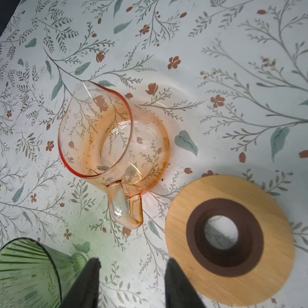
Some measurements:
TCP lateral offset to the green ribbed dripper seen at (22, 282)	left by 12 cm
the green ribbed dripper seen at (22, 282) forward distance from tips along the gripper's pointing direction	7 cm
